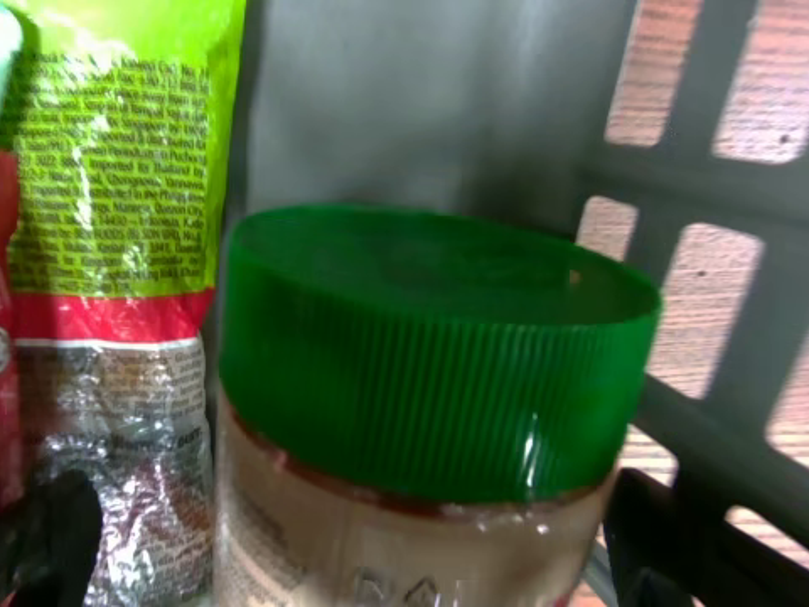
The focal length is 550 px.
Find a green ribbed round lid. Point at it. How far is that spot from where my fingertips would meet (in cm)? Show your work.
Where the fingertips would meet: pixel (349, 498), depth: about 9.5 cm
Green ribbed round lid: pixel (439, 336), depth: about 5.9 cm
Ahead = object depth - fingertip depth = 5.9 - 9.5 = -3.6 cm
Right of the fingertips: about 1.0 cm
Down from the fingertips: about -3.0 cm
Distance = sqrt(ahead^2 + right^2 + down^2) = sqrt((-3.6)^2 + 1.0^2 + (-3.0)^2) = 4.8 cm
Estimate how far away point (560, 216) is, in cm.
11.2
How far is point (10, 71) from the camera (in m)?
0.082
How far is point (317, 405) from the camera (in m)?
0.065
